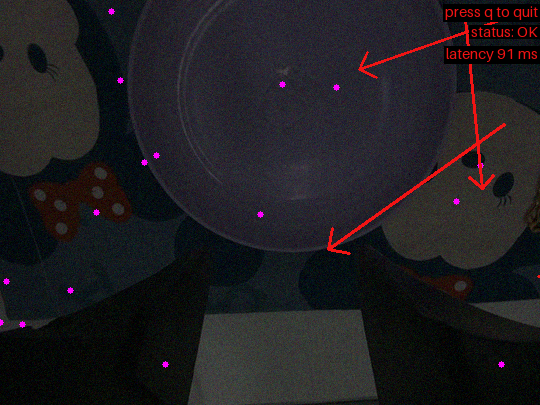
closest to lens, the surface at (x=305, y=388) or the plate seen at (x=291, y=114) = plate seen at (x=291, y=114)
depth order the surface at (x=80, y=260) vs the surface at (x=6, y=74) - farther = surface at (x=80, y=260)
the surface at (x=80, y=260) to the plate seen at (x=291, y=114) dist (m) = 0.212
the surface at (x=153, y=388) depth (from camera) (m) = 0.087
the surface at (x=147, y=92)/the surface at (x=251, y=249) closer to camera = surface at (x=147, y=92)
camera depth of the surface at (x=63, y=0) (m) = 0.234
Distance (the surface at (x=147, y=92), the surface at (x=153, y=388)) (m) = 0.191
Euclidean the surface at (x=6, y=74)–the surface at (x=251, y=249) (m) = 0.213
